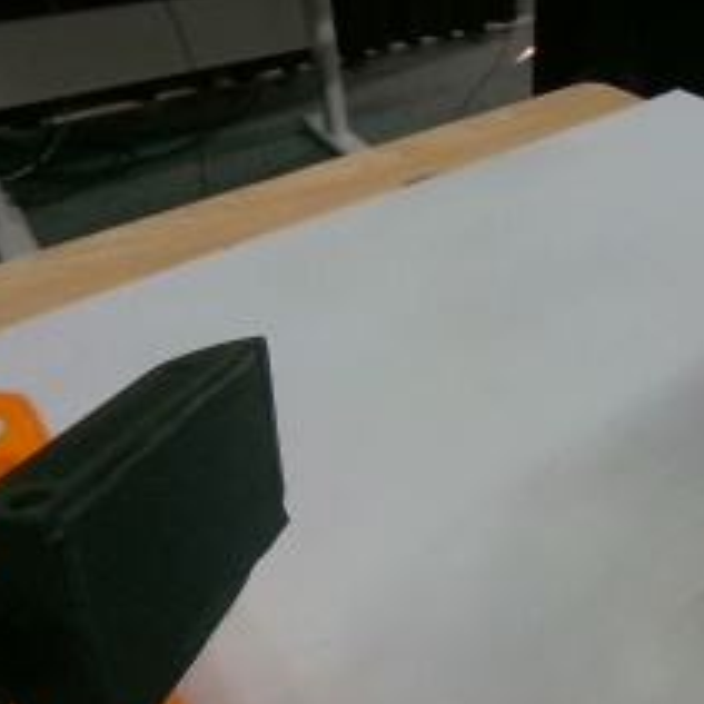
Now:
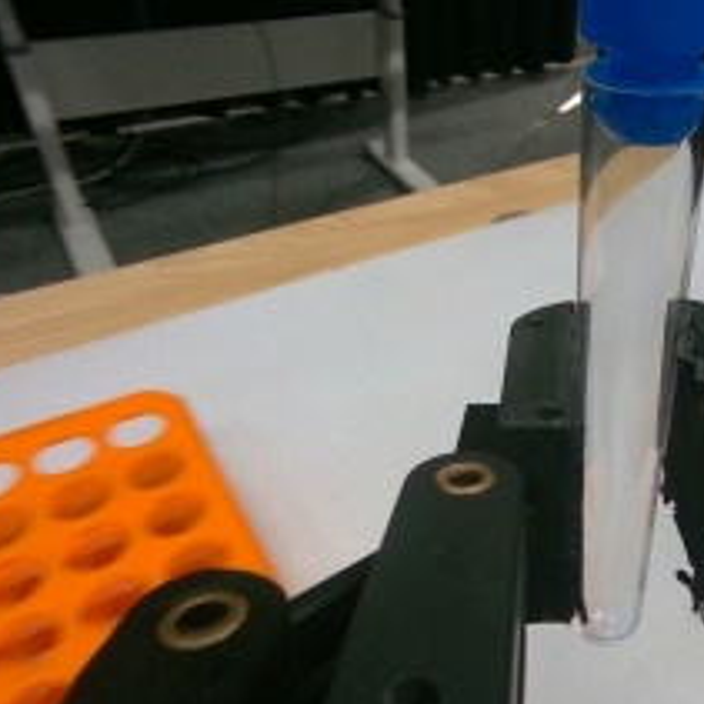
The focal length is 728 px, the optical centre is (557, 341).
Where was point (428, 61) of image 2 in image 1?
[363, 29]
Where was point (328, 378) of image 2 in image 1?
hidden
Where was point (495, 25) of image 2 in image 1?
out of view
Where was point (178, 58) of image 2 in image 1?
[92, 41]
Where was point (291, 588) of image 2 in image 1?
hidden
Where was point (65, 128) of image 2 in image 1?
out of view
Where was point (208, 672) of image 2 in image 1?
on the gripper
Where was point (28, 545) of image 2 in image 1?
out of view
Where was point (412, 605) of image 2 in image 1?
on the gripper
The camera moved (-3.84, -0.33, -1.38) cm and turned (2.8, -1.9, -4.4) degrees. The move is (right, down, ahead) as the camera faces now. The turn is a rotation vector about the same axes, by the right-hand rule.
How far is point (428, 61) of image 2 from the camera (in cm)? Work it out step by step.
In image 1: (363, 29)
Lens distortion: small
With the camera's turn undone = (363, 29) rotated by (-2.8, 1.9, 4.4) degrees = (415, 60)
Disparity in x = 415 - 428 = -13 px
Pixels from centre = 415 - 557 = -142 px
Depth = (focal length * move right - pixels from centre * move ahead) / disparity = (728 * (-3.84) - (-142) * (-1.38)) / (-13) = (-2795.52 - 195.96) / (-13) = -2991.48 / (-13) = 230.1 cm
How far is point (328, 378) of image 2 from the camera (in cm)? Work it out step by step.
In image 1: hidden, so can't triangulate
Estimated depth ≈ 35.4 cm
